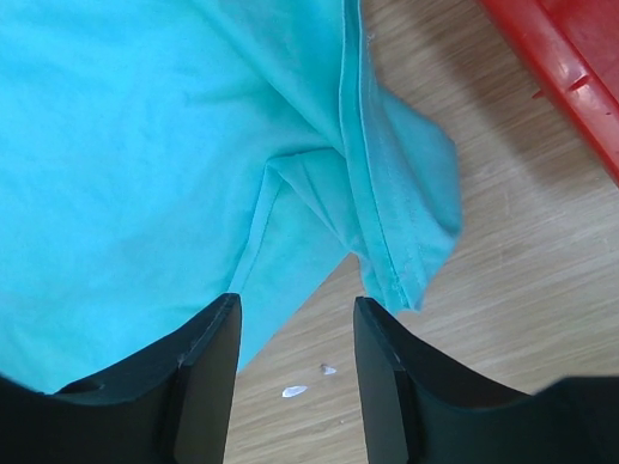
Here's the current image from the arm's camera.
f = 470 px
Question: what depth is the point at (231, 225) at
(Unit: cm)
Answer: about 28.8 centimetres

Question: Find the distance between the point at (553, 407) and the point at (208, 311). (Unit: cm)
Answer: about 10.2 centimetres

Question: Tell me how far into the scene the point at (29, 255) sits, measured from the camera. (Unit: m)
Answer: about 0.330 metres

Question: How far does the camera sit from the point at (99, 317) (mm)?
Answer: about 325 millimetres

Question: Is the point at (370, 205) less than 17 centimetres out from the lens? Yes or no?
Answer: no

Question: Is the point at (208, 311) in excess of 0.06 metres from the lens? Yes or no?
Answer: yes

